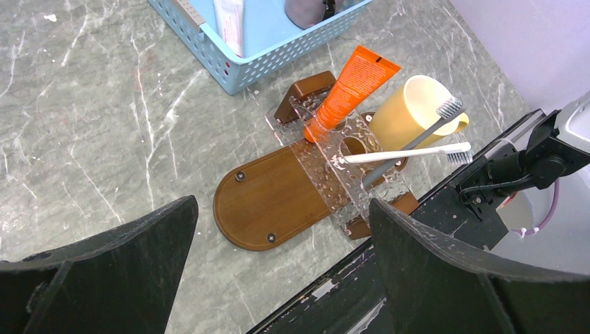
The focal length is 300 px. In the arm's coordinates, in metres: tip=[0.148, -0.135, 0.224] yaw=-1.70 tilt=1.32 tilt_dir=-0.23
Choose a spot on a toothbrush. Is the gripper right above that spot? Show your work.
Toothbrush: pixel (460, 156)
Going straight down, the gripper lands at: (218, 256)
Offset right in the image ≈ 0.176 m
Offset up in the image ≈ 0.074 m
Image right, in the arm's axes = (cos(yaw), sin(yaw)) = (cos(-1.70), sin(-1.70)) = (-0.129, -0.992)
Image up, in the arm's axes = (-sin(yaw), cos(yaw)) = (0.992, -0.129)
Move = offset right × image right + offset up × image up = 0.176 × (-0.129, -0.992) + 0.074 × (0.992, -0.129) = (0.051, -0.184) m
Goal = tip + move = (0.148, -0.135) + (0.051, -0.184) = (0.199, -0.319) m
Distance to move = √(0.051² + (-0.184)²) = 0.191 m
Lined up (within 0.02 m)? 0.191 ≥ 0.02, so no
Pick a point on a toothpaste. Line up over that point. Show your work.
Toothpaste: pixel (230, 27)
Going straight down, the gripper lands at: (218, 256)
Offset right in the image ≈ -0.023 m, ignoring height (the point only appears right of the landing spot because of the viewpoint)
Offset up in the image ≈ 0.302 m
Image right, in the arm's axes = (cos(yaw), sin(yaw)) = (cos(-1.70), sin(-1.70)) = (-0.129, -0.992)
Image up, in the arm's axes = (-sin(yaw), cos(yaw)) = (0.992, -0.129)
Move = offset right × image right + offset up × image up = -0.023 × (-0.129, -0.992) + 0.302 × (0.992, -0.129) = (0.303, -0.016) m
Goal = tip + move = (0.148, -0.135) + (0.303, -0.016) = (0.451, -0.151) m
Distance to move = √(0.303² + (-0.016)²) = 0.303 m
Already lined up (within 0.02 m)? 0.303 ≥ 0.02, so no
